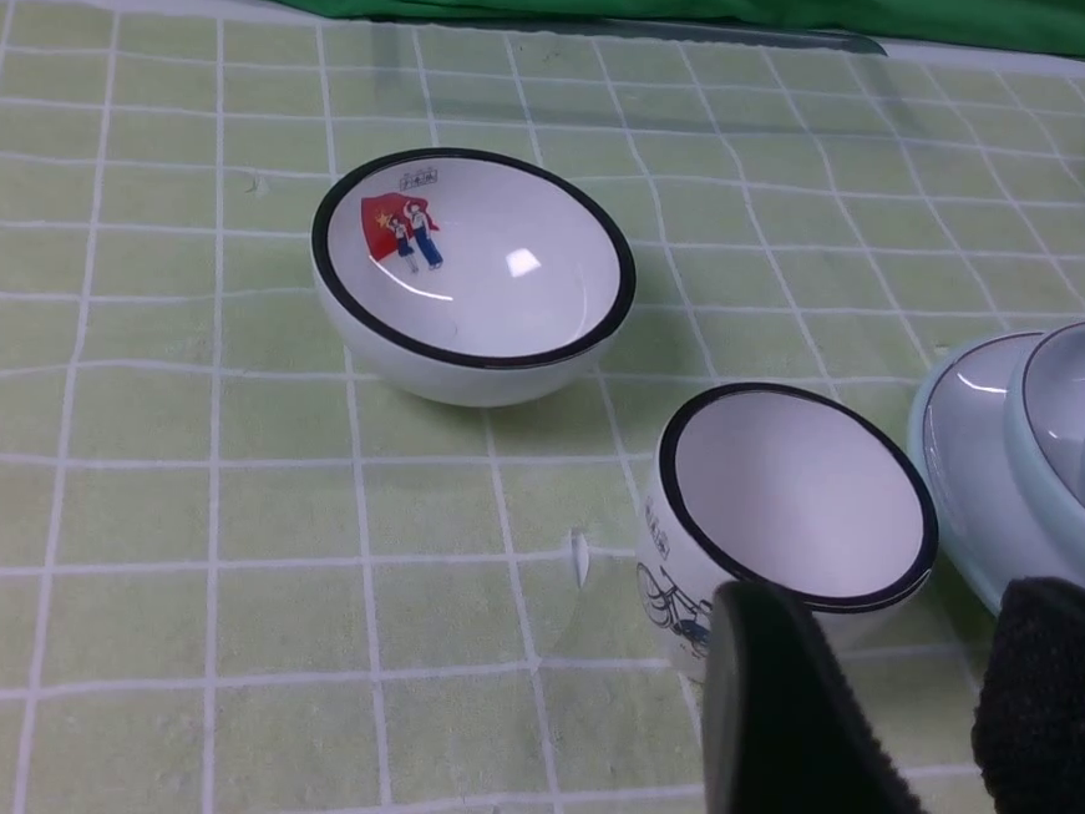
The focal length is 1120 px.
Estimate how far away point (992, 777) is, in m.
0.117
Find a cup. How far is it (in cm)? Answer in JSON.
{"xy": [787, 504], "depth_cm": 33.2}
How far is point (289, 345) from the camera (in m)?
0.408
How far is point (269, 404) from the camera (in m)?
0.389
